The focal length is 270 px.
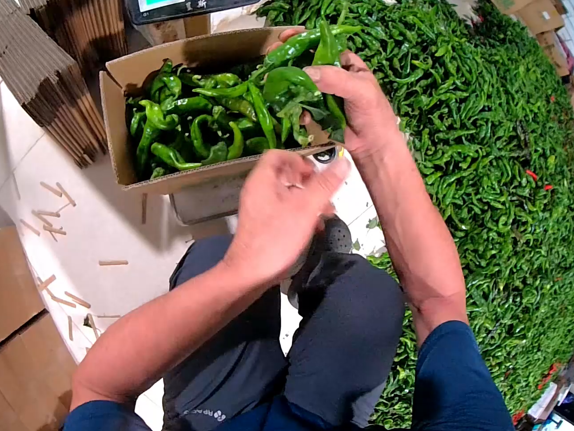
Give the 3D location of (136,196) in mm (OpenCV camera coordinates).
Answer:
(-389, -55, 630)

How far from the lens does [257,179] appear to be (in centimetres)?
23.1

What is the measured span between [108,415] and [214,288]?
18.5 cm

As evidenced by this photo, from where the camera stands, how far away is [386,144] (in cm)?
26.2

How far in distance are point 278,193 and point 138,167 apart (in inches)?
9.75

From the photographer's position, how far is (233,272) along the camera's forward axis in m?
0.210

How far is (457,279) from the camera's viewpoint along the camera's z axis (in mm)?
289

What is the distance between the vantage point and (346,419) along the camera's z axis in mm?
306

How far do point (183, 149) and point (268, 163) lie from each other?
21.1cm

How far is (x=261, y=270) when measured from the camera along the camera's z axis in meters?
0.207

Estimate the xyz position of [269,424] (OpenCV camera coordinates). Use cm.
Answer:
(-1.3, 23.0, 23.5)

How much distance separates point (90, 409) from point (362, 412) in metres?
0.349

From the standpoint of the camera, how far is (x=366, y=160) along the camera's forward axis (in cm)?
28.1

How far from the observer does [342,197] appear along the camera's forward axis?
772mm

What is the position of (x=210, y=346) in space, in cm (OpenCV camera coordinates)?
(-8.8, 15.4, 28.5)

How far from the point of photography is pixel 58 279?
574 millimetres
